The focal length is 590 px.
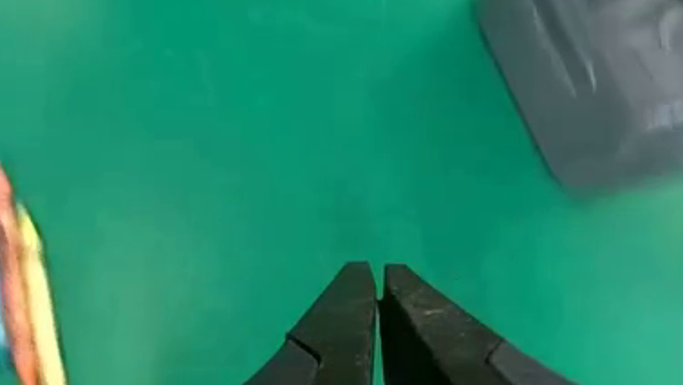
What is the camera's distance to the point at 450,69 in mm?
291

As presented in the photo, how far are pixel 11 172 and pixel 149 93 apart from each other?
0.068 m

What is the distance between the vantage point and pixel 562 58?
235mm

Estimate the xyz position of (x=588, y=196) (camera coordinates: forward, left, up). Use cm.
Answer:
(28.0, -11.6, -0.2)

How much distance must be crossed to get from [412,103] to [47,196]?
17.0cm

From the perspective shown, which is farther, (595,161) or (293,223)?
(293,223)

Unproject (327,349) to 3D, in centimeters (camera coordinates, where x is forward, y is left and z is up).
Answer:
(7.2, 0.2, -1.9)

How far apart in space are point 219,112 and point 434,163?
0.102 m

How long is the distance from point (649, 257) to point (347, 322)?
0.246 meters

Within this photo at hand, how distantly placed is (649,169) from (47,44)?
0.870 ft

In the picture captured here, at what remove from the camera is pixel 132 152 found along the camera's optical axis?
26.1cm

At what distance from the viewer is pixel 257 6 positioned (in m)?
0.287

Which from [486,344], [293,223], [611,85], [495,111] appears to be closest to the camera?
[486,344]

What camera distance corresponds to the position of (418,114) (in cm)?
28.3

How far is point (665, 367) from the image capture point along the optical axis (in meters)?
0.266

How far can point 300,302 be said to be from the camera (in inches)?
9.98

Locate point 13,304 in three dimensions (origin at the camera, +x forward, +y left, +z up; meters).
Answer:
(0.232, 0.131, -0.045)

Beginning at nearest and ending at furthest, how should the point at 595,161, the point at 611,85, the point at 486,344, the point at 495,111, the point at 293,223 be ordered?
1. the point at 486,344
2. the point at 611,85
3. the point at 595,161
4. the point at 293,223
5. the point at 495,111

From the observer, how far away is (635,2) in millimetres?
313

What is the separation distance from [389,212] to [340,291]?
17.8cm

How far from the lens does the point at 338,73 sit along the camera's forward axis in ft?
0.929

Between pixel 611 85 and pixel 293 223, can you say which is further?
pixel 293 223
